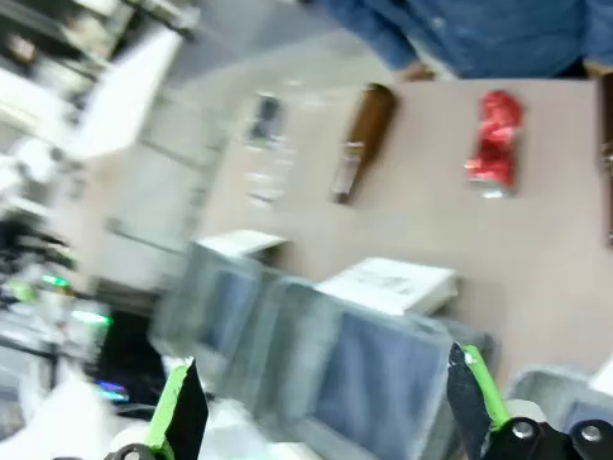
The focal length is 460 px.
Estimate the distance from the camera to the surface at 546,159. around 44.8 cm
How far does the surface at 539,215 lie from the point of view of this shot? around 43.6 cm
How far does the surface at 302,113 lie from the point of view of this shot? around 81.9 cm
